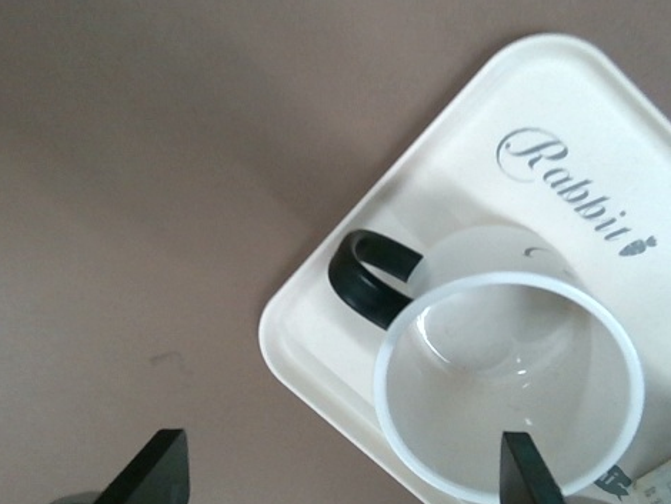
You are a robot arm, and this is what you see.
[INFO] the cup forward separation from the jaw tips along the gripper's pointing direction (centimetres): 12
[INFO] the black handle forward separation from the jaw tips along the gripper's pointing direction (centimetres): 5
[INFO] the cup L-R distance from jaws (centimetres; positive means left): -7
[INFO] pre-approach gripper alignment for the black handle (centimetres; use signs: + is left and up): (-1, 4)
